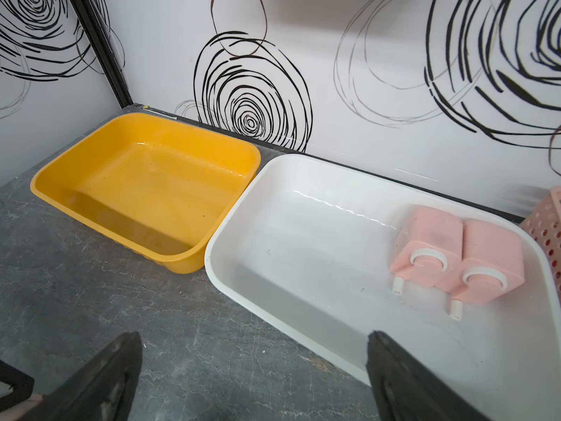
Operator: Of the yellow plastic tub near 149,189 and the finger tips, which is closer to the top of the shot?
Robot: The yellow plastic tub near 149,189
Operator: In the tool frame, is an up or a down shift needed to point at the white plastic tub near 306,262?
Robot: Down
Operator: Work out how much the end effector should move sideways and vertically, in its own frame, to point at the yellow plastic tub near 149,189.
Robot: Left: 20.8 centimeters; down: 8.6 centimeters
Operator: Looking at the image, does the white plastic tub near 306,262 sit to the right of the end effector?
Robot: Yes
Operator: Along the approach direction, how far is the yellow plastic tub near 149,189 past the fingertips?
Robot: 36.8 centimeters
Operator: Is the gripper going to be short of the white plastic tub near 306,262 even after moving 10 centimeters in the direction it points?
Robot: Yes
